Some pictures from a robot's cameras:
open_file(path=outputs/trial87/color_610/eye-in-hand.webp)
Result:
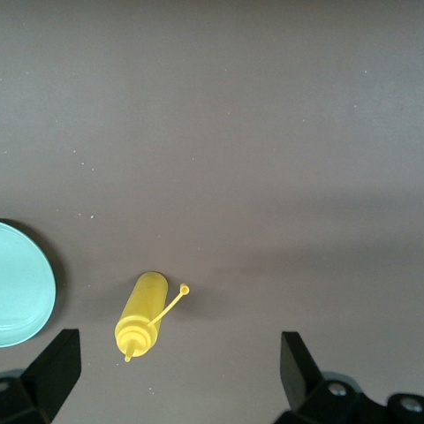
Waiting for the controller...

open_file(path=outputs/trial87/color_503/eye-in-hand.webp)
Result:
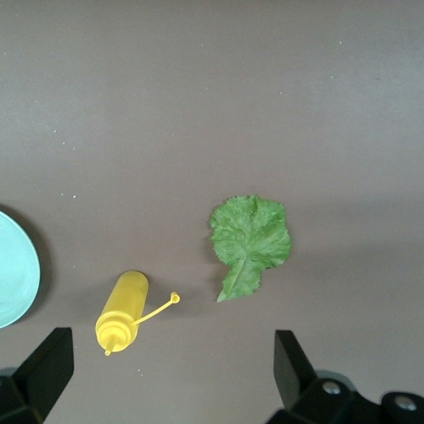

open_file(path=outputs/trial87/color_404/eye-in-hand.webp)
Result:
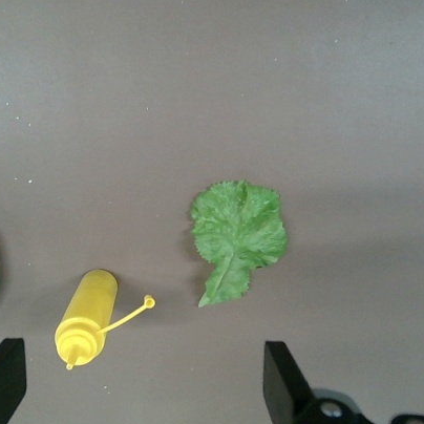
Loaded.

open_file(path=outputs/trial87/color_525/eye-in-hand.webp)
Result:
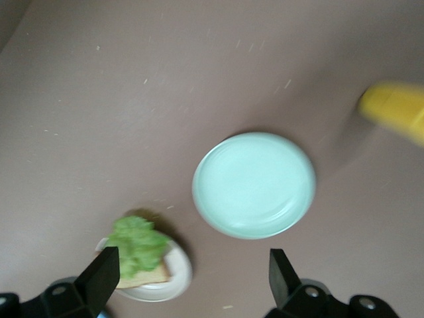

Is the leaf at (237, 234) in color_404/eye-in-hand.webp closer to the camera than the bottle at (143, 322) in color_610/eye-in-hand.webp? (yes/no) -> no
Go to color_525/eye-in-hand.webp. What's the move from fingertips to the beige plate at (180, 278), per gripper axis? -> 6 cm to the left, 24 cm down, 36 cm forward
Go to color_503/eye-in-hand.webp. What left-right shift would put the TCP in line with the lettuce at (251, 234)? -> 9 cm to the right
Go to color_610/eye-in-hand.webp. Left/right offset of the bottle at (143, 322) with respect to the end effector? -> 6 cm to the left
